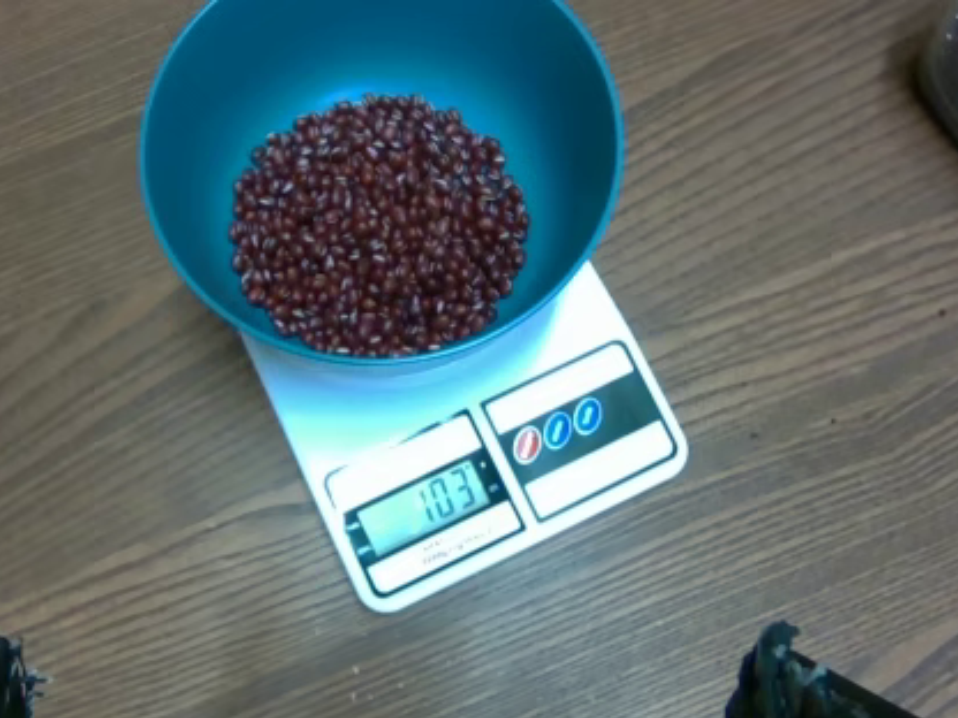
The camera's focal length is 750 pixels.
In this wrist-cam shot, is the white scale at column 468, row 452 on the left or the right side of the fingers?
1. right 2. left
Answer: 1
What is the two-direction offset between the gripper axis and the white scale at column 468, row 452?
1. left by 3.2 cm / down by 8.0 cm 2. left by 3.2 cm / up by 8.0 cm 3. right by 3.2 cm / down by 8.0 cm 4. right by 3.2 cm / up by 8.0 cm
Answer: 3
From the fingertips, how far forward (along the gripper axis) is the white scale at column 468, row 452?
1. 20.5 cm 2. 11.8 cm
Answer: 1
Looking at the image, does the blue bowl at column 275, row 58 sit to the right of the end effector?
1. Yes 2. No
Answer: 2
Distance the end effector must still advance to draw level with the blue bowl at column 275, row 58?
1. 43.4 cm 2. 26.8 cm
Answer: 2
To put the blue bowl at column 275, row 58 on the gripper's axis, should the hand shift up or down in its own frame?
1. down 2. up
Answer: 2
